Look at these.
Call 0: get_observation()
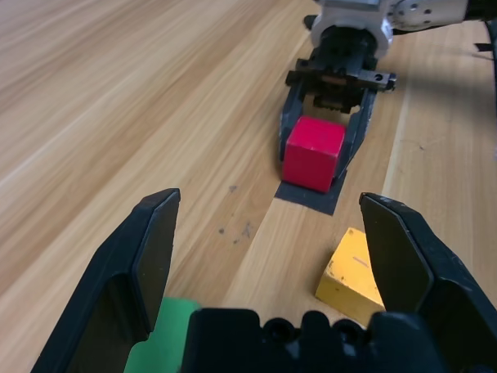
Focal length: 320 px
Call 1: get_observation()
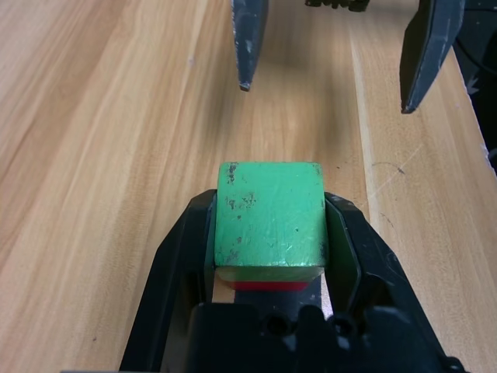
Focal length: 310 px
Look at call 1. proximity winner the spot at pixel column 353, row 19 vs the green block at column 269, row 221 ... the green block at column 269, row 221
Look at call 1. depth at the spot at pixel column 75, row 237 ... 19.0 centimetres
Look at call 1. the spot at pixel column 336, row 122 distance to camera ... 23.3 centimetres
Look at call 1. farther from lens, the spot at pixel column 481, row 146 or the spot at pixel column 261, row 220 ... the spot at pixel column 481, row 146
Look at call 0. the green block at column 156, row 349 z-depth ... 15.4 centimetres
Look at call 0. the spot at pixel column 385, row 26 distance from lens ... 26.4 centimetres
